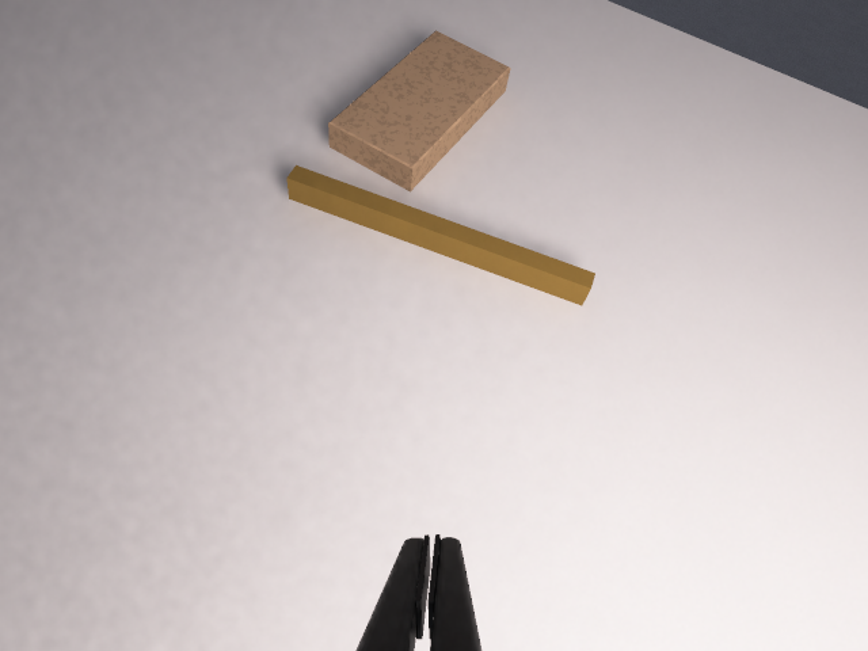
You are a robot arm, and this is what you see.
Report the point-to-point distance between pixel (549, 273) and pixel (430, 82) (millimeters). approximately 127 mm
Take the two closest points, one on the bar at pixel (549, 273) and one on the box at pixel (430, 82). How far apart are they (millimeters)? approximately 20 mm
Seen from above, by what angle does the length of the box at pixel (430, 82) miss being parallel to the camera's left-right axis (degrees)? approximately 58°
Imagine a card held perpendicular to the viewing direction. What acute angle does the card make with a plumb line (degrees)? approximately 57°
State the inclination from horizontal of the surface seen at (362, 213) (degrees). approximately 89°
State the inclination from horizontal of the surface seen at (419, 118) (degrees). approximately 0°
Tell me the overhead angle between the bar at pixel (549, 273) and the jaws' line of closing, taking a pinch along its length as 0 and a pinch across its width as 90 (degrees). approximately 19°
